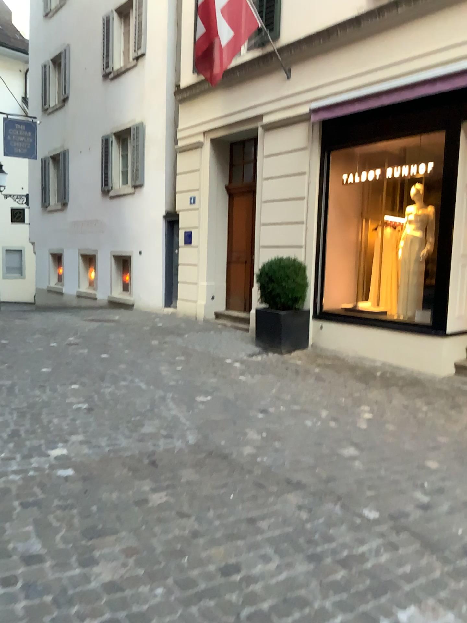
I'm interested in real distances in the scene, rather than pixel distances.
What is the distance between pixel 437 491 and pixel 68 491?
2.17 meters

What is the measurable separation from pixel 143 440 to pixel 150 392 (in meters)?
1.22

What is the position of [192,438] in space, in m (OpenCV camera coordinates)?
(-0.29, 0.95, 3.68)

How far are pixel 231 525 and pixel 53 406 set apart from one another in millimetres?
2064

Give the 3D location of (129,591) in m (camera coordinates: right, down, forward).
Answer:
(-0.39, 1.08, 1.95)

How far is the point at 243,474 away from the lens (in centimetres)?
312

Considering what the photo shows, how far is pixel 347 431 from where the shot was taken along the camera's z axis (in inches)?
164

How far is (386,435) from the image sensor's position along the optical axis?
4.15 m

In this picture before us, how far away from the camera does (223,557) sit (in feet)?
7.34

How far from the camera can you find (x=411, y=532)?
263cm

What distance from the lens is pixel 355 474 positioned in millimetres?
3322

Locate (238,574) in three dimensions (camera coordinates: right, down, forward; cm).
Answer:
(2, 111, 213)

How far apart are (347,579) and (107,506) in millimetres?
1185

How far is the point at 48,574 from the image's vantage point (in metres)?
2.01

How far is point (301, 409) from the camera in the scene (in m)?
4.61

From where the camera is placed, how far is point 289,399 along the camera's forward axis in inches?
192
